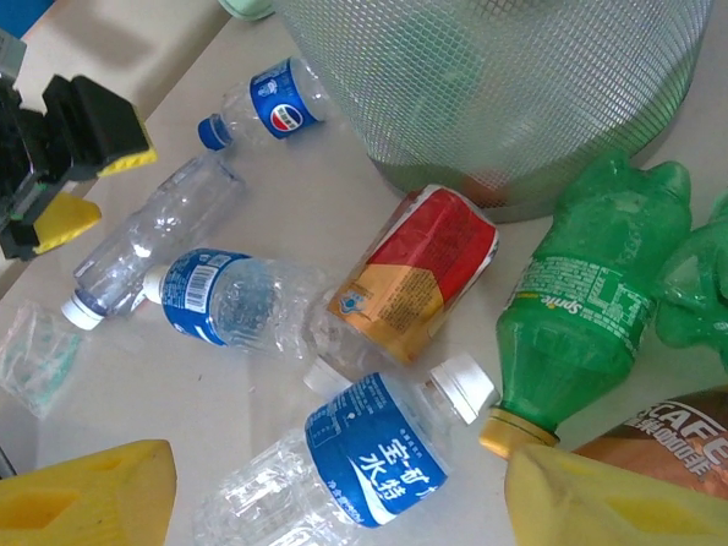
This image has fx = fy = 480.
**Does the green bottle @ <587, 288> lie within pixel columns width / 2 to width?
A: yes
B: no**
A

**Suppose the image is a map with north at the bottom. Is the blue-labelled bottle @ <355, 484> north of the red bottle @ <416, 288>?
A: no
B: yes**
B

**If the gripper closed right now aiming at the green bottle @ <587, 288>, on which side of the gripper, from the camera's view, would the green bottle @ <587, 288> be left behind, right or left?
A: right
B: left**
A

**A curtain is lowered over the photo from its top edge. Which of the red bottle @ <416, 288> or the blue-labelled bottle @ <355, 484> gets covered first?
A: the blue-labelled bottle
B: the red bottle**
B

